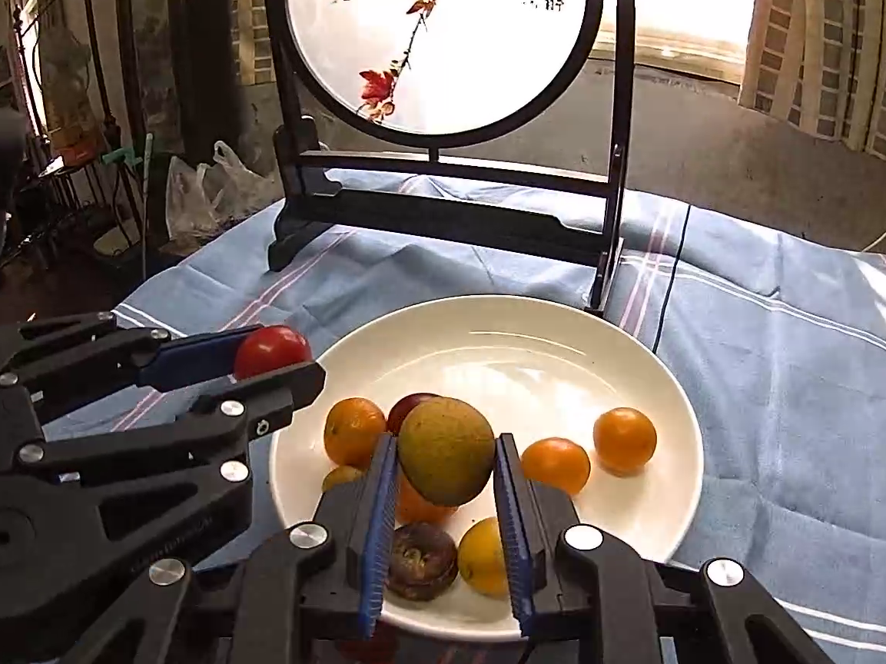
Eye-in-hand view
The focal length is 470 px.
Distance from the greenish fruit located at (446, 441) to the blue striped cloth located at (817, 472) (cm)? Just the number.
29.7

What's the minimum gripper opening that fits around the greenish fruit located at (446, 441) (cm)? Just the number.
2.3

